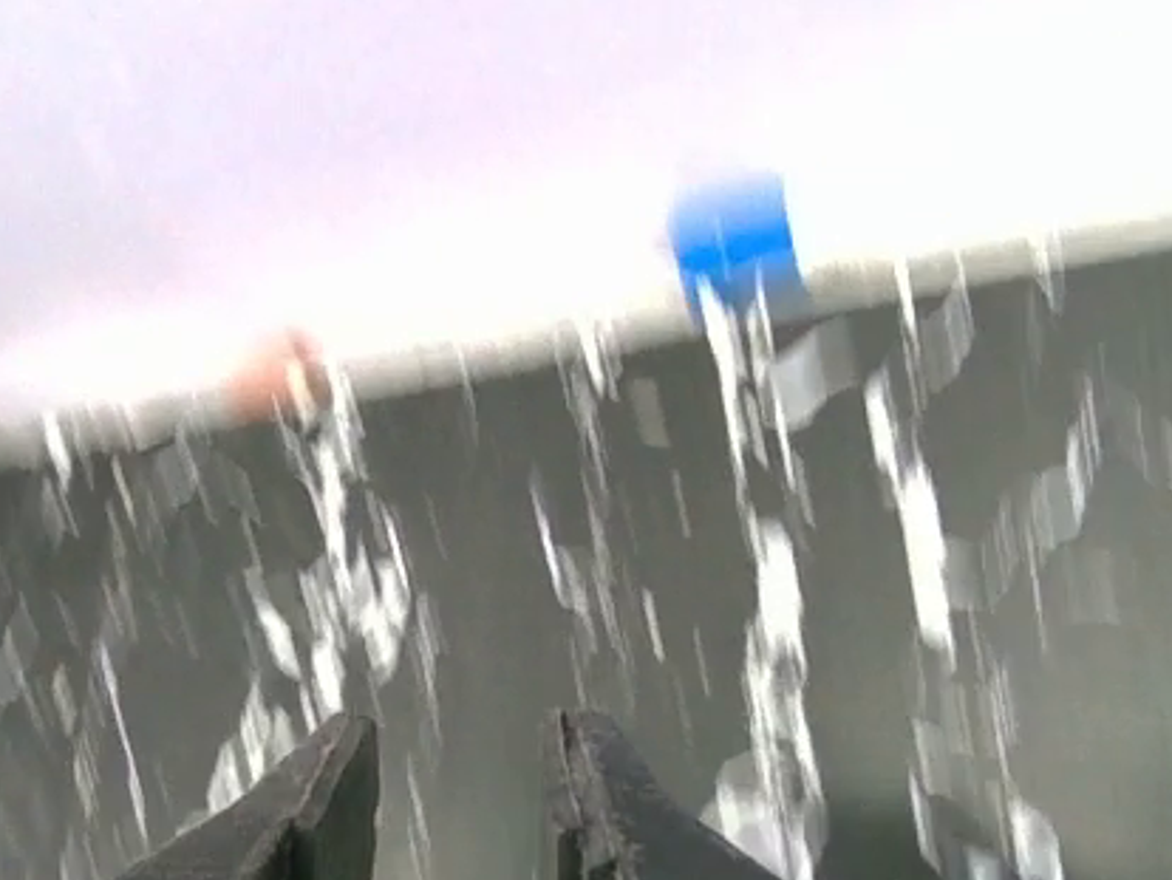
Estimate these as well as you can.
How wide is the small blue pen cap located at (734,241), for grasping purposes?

0.029 m

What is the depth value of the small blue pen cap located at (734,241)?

0.302 m

